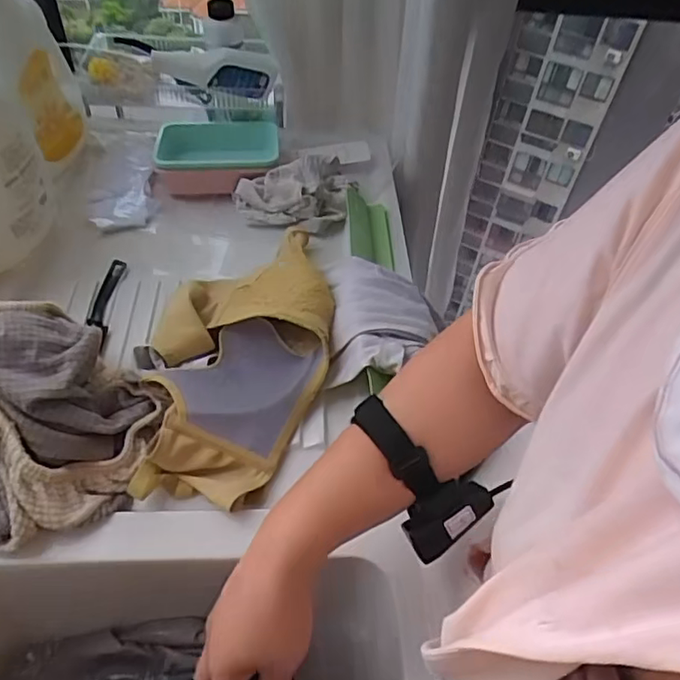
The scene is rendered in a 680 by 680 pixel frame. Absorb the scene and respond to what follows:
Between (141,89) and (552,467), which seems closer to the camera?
(552,467)

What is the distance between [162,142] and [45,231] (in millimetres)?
225

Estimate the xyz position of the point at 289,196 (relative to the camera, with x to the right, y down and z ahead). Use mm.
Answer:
(-69, -197, 777)

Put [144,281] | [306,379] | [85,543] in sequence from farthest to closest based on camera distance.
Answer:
[144,281] → [306,379] → [85,543]

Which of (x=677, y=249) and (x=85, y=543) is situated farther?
(x=85, y=543)

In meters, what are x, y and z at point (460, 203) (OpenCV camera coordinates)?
(0.232, -0.265, 1.096)

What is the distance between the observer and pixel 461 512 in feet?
1.448

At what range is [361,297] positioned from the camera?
65.1cm

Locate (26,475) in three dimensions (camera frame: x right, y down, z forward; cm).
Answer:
(-26.8, 11.5, 50.5)

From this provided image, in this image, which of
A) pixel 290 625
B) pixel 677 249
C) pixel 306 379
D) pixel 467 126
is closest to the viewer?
pixel 677 249

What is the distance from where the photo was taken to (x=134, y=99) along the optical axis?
0.893 m

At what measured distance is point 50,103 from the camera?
0.764 m

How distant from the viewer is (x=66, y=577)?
1.711ft

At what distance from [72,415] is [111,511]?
0.312 feet

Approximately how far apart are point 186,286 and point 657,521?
0.560 metres

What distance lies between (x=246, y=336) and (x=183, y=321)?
0.227 feet

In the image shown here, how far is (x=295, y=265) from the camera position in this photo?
67.1 cm

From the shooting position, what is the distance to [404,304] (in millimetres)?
669

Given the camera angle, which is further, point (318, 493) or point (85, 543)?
point (85, 543)

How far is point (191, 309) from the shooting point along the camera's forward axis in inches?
24.90

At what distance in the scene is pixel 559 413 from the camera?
295 millimetres

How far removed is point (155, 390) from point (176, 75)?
0.520 m

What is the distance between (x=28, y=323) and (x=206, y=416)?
18.5 centimetres
